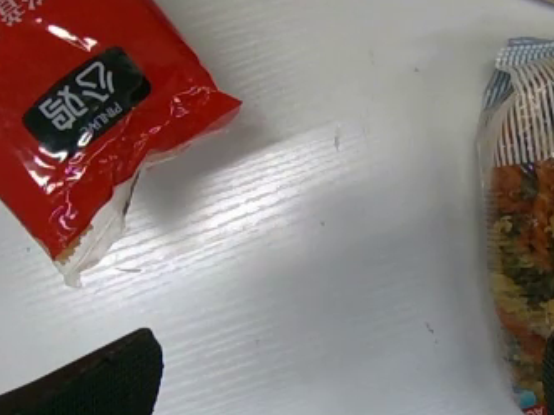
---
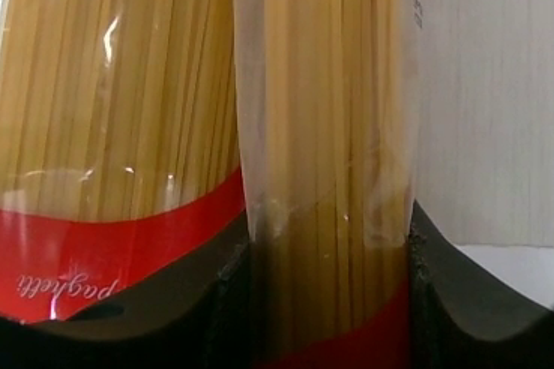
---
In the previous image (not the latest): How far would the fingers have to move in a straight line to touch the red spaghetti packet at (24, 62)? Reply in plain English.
Around 5.7 in, I'd say.
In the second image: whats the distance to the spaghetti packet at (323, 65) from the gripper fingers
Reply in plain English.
Around 2.1 in to the spaghetti packet at (323, 65).
